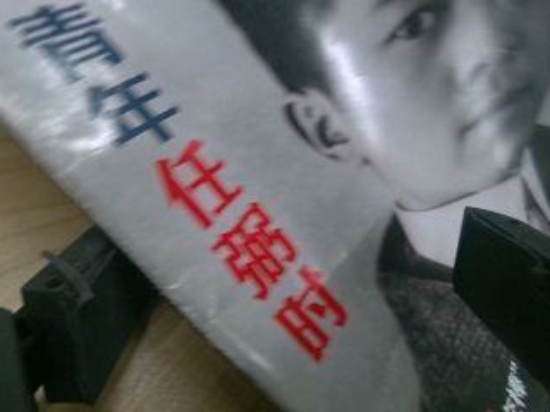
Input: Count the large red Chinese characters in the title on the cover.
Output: There are three large red characters.
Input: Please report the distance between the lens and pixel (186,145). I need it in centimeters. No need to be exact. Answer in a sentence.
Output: From where the picture was taken, pixel (186,145) is about 7 cm away.
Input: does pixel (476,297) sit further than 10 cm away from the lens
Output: no
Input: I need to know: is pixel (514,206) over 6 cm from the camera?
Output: yes
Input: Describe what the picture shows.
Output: A glossy grey printed cover with a black-and-white portrait and blue and red Chinese characters lies on a light wooden surface, with black gripper parts at the left and right edges.
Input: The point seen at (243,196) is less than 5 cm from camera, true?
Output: no
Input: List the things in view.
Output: printed cover with a portrait, black gripper fingers, wooden surface
